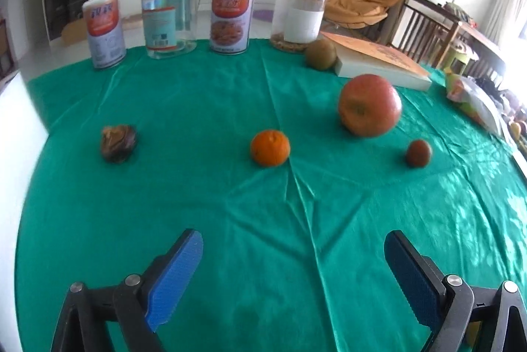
- With the camera looking straight north, which compass direction, west or east, leads from the small orange fruit @ column 269, row 146 toward the red apple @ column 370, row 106?
- east
- If an opening were sized for the red apple but the small orange fruit @ column 269, row 146 needed to pass through, would it be too wide or too narrow?
- too wide
- Should the robot plan a wider path for the small orange fruit @ column 269, row 146 than for the red apple?
- no
- If the small orange fruit @ column 269, row 146 stays put and the red apple is nudged sideways toward it, is the red apple nudged left or right?
- left
- In a depth map where nearer surfaces are rendered brighter, which of the small orange fruit @ column 269, row 146 or the round brown fruit @ column 321, row 52 would appear darker?
- the round brown fruit
- In a top-to-bottom list of what's in the photo, would the red apple be placed after the round brown fruit @ column 321, row 52?
- yes
